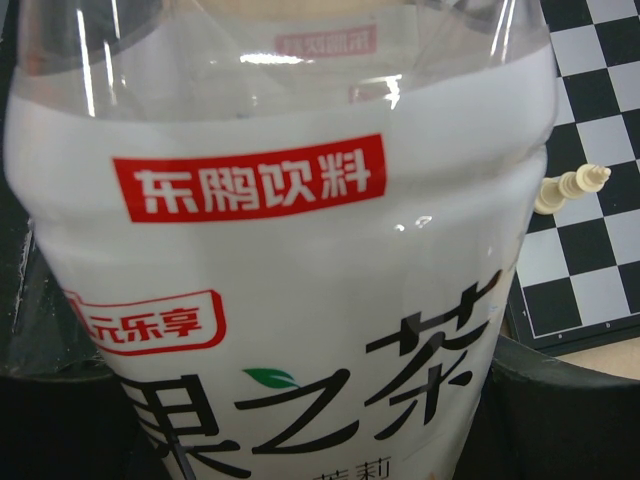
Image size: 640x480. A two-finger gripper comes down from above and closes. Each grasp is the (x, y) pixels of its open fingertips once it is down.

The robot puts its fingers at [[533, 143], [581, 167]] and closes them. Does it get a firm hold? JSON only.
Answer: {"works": false, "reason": "slips"}

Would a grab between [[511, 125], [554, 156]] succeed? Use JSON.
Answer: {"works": false, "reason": "misses"}

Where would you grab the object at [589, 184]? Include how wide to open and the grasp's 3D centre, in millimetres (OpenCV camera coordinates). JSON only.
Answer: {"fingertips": [[559, 151], [579, 222]], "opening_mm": 47, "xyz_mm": [152, -38, 246]}

